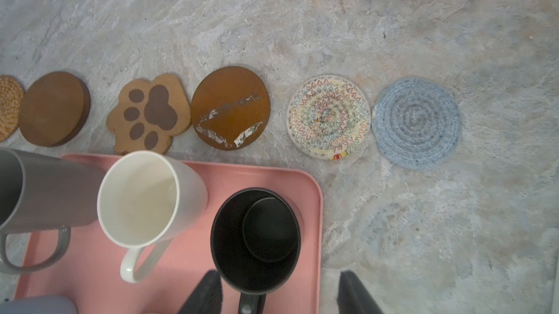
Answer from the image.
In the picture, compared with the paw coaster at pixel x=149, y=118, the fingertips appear lower.
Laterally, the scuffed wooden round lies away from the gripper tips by 7.4 cm to the left.
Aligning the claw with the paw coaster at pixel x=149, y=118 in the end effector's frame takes 19.3 cm to the left and 6.1 cm down.
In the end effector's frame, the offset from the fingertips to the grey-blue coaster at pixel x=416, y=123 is 16.4 cm to the right, 4.8 cm down and 24.0 cm forward.
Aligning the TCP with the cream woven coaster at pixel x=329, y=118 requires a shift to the right.
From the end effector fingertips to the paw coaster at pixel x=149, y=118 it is 34.9 cm.
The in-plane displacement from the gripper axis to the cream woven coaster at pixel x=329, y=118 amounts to 5.7 cm to the right and 4.8 cm down.
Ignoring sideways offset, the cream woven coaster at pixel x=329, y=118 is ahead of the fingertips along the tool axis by 25.7 cm.
